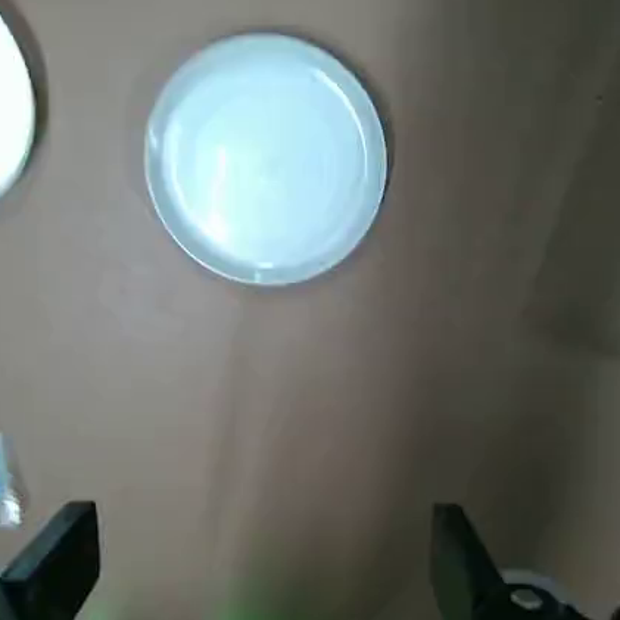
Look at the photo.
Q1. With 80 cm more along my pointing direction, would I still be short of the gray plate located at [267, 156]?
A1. Nope.

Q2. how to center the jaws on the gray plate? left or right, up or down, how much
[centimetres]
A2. Left by 2.2 cm, then up by 14.6 cm.

